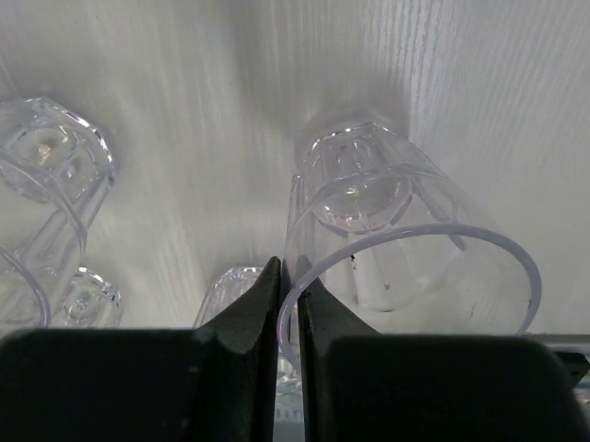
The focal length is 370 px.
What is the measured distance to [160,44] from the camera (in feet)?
0.514

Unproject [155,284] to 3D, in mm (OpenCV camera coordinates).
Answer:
(-95, 43, 251)

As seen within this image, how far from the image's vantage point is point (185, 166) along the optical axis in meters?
0.194

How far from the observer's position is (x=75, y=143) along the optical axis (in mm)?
180

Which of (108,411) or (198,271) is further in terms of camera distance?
(198,271)

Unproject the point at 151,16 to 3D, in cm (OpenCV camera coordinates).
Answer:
(-5.9, -8.4, 15.0)

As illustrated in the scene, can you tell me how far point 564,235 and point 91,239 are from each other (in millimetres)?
289

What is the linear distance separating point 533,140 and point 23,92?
0.248 meters

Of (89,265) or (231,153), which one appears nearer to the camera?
(231,153)

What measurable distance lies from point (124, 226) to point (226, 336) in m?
0.173

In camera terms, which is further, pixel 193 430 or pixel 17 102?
pixel 17 102

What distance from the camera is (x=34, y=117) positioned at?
0.171 meters

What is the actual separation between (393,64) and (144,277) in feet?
0.652

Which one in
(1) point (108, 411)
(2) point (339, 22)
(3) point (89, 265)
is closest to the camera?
(1) point (108, 411)

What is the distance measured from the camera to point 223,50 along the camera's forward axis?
15.8 centimetres

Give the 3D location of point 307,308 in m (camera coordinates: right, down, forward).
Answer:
(0.003, 0.022, 0.093)

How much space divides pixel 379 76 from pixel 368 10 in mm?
28

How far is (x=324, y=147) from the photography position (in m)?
0.184

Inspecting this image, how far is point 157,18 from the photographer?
0.494 ft

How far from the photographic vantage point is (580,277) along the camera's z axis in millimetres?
246

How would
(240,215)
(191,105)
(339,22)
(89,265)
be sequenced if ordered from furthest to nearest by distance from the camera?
(89,265) → (240,215) → (191,105) → (339,22)

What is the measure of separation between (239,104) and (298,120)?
2.9 centimetres

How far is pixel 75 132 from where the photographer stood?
0.584 feet
